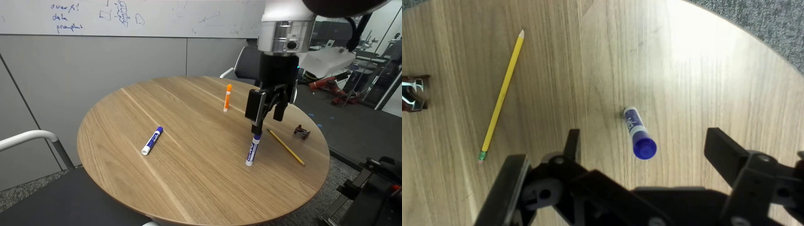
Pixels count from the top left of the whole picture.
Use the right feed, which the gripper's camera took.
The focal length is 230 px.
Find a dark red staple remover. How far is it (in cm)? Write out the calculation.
Position in the image: (413, 94)
Endpoints: (416, 75), (416, 112)
Span in the image = 112 - 75 = 37 px
True span ≈ 4.6 cm
Depth = focal length · true span / span in the image = 230 · 4.6 / 37 = 28.6 cm
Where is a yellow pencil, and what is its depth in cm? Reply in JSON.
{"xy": [502, 94], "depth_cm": 29.8}
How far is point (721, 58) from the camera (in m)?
0.285
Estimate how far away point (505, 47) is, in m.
0.289
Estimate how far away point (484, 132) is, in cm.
31.4
